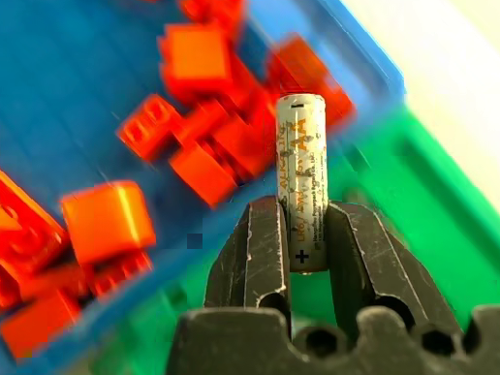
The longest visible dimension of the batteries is 4.9 cm.
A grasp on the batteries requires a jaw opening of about 1.4 cm.
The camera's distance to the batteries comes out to 10.4 cm.
